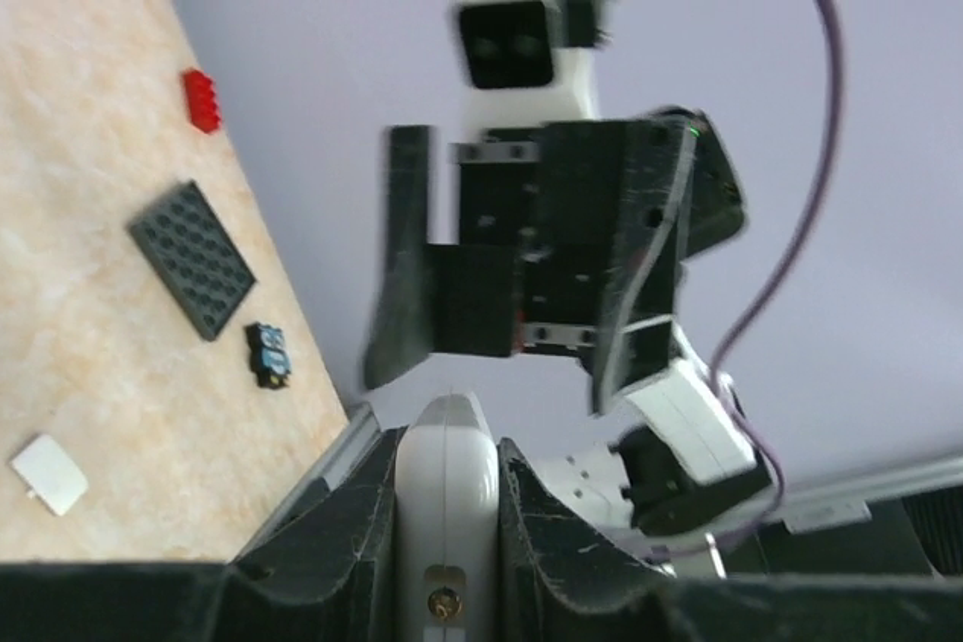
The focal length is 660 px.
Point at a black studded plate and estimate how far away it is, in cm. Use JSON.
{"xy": [177, 232], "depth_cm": 63.5}
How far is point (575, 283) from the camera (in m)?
0.293
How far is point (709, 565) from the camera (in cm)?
70.9
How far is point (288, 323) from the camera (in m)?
0.810
